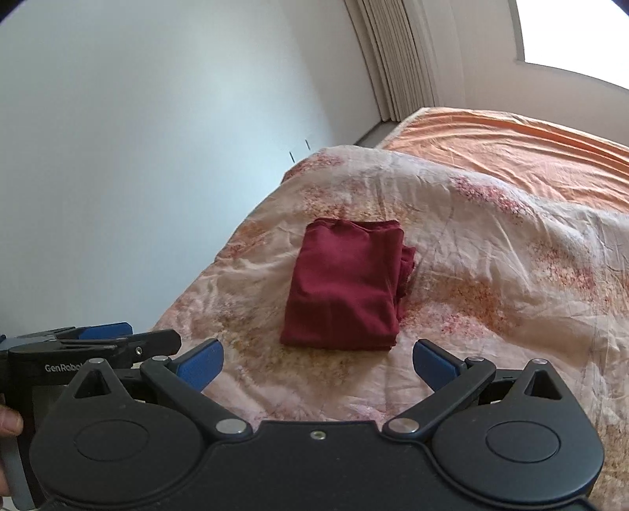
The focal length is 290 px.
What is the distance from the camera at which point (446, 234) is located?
52.6 cm

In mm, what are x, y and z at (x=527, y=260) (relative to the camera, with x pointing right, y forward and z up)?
(372, 427, 19)

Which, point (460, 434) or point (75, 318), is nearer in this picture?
point (460, 434)

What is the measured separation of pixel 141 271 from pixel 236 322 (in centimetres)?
97.0

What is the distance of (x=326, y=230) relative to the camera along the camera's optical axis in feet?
1.794

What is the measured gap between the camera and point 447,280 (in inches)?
18.30

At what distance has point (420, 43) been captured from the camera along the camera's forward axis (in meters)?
1.668

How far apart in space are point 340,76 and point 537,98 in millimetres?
1622

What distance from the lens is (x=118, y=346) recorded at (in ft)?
0.453

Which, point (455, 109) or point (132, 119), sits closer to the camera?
point (132, 119)

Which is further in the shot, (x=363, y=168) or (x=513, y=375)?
(x=363, y=168)

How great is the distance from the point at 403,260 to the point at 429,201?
164mm

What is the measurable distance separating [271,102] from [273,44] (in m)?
0.417

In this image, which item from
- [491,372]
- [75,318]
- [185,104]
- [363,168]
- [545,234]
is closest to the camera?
[491,372]

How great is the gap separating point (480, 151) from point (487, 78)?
5.072 ft

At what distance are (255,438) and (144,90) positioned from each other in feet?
4.797

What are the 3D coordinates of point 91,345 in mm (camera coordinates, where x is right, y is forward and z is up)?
(-140, 130, -45)

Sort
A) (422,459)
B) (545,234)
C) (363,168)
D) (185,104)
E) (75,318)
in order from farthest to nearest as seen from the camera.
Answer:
(185,104) > (75,318) > (363,168) > (545,234) > (422,459)

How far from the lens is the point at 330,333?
435mm

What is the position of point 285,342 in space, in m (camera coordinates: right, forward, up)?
(-0.059, 0.461, -0.117)

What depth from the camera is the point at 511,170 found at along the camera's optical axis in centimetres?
75.9

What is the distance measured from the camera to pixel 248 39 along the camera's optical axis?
4.058ft

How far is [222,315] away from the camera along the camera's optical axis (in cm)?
54.9
